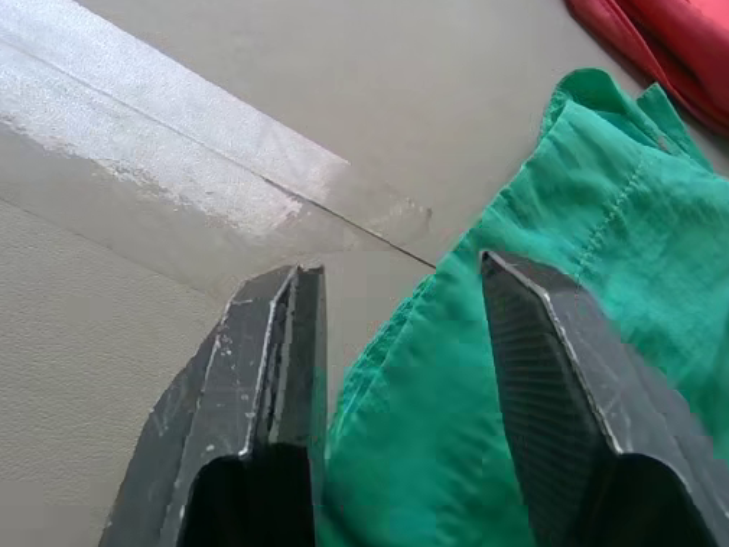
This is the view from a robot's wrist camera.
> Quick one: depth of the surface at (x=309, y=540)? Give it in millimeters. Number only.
66
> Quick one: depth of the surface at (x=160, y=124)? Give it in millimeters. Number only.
129
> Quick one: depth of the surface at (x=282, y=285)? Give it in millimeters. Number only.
79
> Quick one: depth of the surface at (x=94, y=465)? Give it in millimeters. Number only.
93
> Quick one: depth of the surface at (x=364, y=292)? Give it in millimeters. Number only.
136
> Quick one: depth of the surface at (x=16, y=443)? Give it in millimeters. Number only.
88
